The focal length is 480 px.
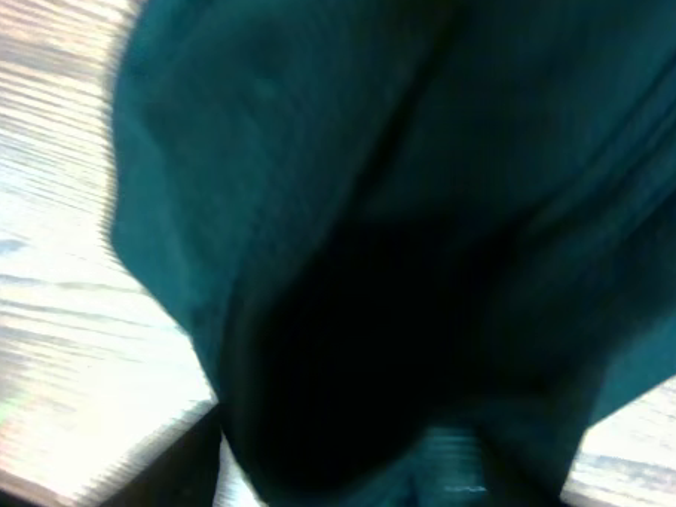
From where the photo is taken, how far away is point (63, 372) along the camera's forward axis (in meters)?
0.258

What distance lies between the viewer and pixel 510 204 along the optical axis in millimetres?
160

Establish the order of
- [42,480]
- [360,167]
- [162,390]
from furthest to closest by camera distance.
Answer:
[42,480], [162,390], [360,167]

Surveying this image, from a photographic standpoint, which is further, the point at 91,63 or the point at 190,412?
the point at 190,412

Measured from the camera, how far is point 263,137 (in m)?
0.170

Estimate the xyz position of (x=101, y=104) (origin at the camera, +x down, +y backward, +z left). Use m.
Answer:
(-0.058, -0.186, 0.092)

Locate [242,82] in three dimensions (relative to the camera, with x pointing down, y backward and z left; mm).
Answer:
(-59, -164, 33)

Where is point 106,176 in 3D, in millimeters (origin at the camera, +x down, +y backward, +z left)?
(-32, -199, 97)

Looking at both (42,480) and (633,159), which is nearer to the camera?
(633,159)

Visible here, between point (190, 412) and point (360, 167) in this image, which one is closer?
point (360, 167)

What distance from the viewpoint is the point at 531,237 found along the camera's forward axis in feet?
0.532

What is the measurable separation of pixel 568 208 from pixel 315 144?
8.6 centimetres

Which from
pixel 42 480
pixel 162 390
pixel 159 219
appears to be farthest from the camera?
pixel 42 480

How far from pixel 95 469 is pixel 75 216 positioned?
167mm

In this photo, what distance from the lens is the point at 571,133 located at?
0.147 metres

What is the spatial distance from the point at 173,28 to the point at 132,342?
0.147 metres

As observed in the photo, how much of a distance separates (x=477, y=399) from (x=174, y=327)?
0.449 ft

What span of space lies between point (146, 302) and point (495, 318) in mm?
153

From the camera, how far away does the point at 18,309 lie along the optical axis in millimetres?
247

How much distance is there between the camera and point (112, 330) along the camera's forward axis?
235 mm

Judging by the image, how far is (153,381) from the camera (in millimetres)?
242

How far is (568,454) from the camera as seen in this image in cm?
19.4

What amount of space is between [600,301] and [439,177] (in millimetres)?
70
